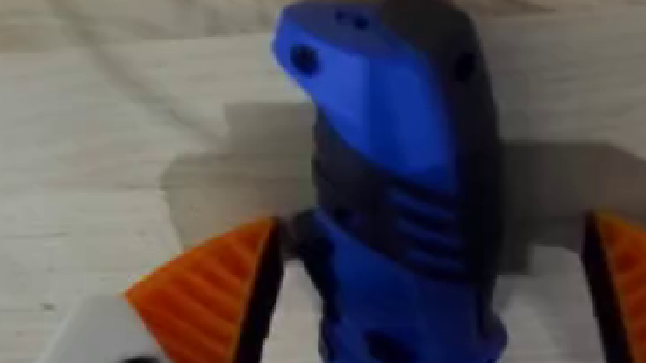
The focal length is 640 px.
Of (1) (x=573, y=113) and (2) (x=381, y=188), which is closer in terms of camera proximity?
(2) (x=381, y=188)

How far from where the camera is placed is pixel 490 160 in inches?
6.62

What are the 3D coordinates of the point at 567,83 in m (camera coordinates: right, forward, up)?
(0.065, 0.164, 0.026)

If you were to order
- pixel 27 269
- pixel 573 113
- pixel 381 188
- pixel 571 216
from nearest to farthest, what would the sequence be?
pixel 381 188 → pixel 573 113 → pixel 571 216 → pixel 27 269

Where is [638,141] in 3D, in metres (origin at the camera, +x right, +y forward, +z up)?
(0.089, 0.171, 0.012)

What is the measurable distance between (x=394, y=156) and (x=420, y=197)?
0.01m

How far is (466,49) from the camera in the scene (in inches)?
6.29

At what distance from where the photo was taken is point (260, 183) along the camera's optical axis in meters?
0.20

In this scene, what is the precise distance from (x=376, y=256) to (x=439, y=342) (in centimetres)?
3.5

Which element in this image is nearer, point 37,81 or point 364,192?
point 364,192

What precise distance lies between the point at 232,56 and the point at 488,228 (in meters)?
0.08

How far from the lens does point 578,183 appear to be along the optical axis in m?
0.18

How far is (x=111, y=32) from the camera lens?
0.17 meters

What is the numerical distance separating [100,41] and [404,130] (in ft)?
0.28

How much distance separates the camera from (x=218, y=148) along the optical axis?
191 mm

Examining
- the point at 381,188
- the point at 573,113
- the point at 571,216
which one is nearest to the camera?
the point at 381,188

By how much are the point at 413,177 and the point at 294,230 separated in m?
0.07

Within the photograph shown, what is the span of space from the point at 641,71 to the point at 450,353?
0.10m

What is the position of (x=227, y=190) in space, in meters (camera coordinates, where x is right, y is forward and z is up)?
(-0.028, 0.199, -0.003)

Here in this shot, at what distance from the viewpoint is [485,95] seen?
15.5cm

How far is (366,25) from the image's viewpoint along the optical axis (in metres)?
0.16

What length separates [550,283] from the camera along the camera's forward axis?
0.21 meters
